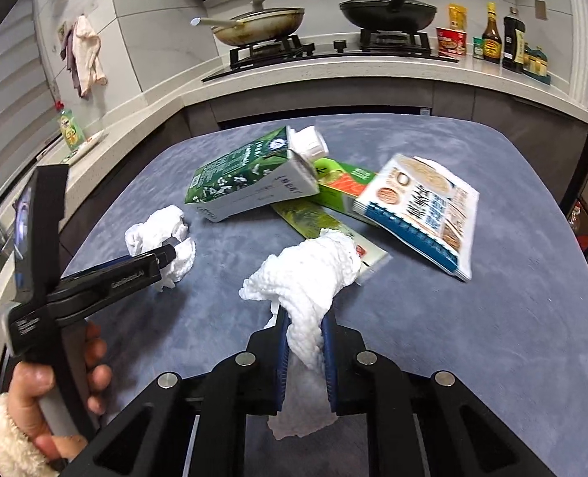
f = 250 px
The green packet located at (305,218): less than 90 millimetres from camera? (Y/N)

N.

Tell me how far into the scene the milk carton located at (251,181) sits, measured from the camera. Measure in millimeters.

189 millimetres.

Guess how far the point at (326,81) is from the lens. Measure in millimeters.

531 millimetres.

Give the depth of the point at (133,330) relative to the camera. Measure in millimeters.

185 millimetres.

